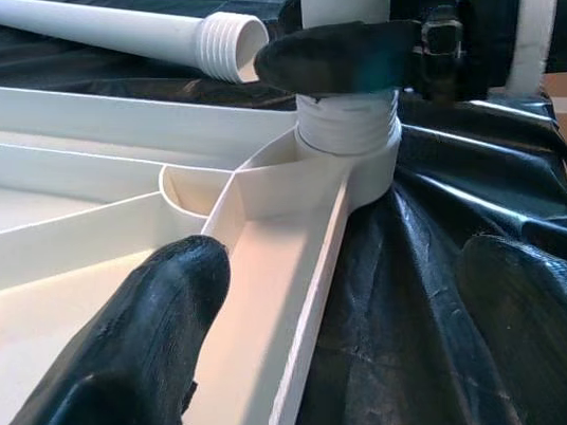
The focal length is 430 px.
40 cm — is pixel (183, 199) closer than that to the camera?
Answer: yes
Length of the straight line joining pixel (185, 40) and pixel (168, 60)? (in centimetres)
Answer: 2.5 cm
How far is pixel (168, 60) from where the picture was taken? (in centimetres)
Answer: 33.6 cm
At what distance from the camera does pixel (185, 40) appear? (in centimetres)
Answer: 31.9 cm
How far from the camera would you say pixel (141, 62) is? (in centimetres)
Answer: 34.6 cm
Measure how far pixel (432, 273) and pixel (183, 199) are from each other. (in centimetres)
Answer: 11.9 cm
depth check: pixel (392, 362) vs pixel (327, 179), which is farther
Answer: pixel (327, 179)
